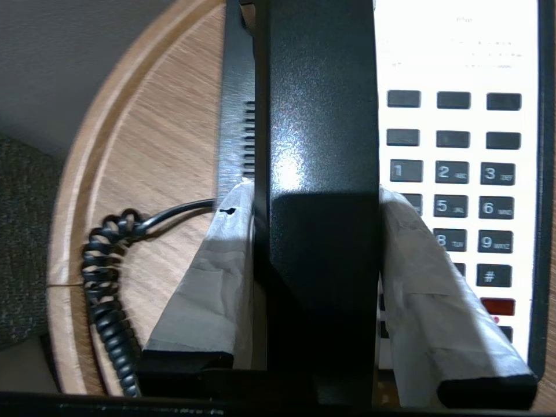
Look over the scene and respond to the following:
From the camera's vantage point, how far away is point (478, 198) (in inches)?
6.45

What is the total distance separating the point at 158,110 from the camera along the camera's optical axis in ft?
0.739

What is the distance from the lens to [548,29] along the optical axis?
163 mm

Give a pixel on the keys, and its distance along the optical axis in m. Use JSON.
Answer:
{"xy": [452, 173], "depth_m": 0.164}

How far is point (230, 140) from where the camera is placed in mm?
177

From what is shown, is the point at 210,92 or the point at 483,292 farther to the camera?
the point at 210,92

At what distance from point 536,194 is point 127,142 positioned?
0.707 feet

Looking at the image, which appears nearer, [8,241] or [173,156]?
[173,156]

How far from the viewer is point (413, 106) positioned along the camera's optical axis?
6.54 inches

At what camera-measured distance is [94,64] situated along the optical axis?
0.434 meters

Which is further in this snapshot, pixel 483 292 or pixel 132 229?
pixel 132 229

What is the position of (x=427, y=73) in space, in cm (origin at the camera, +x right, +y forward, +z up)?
(6.8, 16.7, 6.1)

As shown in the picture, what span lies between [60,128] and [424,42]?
477 millimetres

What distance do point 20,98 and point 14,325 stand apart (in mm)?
243

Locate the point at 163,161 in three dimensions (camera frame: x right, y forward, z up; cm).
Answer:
(-6.7, 22.1, 2.8)

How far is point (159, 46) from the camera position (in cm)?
23.1

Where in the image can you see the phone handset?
(315, 115)

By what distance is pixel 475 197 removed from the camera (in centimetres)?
16.4

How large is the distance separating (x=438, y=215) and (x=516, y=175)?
0.128 ft
